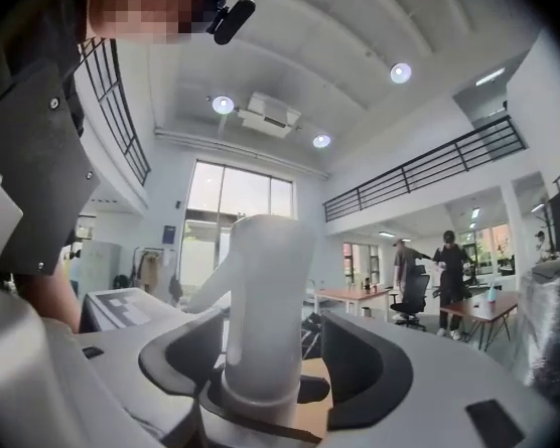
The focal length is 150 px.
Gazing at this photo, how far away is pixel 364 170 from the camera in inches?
240.31

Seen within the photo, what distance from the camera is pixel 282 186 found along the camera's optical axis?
772.1cm

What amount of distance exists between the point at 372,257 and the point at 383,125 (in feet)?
26.652

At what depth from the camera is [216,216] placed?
18.758ft

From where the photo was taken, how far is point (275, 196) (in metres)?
7.342

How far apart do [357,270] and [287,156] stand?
762.3cm

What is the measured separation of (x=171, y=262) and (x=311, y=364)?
16.587 feet

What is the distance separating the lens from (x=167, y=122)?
15.220ft

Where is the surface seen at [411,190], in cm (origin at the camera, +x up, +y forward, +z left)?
(118.1, 425.5, -446.2)

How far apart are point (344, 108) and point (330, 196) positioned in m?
4.242

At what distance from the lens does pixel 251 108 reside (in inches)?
187.50

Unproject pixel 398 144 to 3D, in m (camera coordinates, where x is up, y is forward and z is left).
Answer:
(3.101, 4.714, -4.546)

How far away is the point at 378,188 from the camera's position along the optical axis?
5455 millimetres

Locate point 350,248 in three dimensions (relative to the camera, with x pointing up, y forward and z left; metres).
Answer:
(-1.416, 8.637, -4.211)

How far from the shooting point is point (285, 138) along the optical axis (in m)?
6.945

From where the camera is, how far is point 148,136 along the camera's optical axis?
12.751 ft

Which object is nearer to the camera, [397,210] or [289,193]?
[397,210]

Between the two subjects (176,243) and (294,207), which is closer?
(176,243)

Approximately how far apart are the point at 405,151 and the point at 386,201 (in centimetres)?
205.0

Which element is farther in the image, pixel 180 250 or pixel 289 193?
pixel 289 193

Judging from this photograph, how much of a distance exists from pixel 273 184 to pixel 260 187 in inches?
30.14
